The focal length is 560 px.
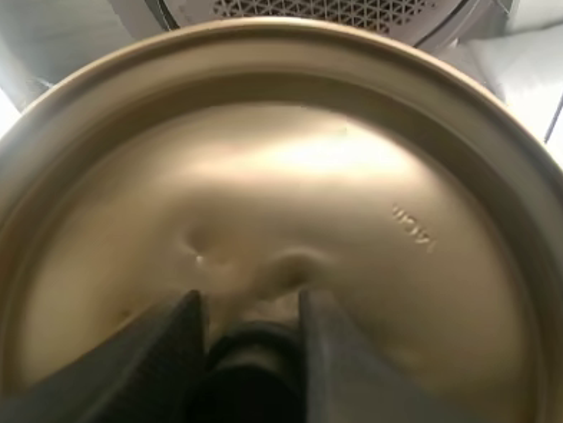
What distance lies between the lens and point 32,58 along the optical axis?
5.521 feet

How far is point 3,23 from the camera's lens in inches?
61.48

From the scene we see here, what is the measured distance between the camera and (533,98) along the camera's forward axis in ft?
5.399

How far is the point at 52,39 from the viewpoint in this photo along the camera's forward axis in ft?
5.390

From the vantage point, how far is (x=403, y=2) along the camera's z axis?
1.055 m

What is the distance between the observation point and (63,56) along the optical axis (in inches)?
66.88
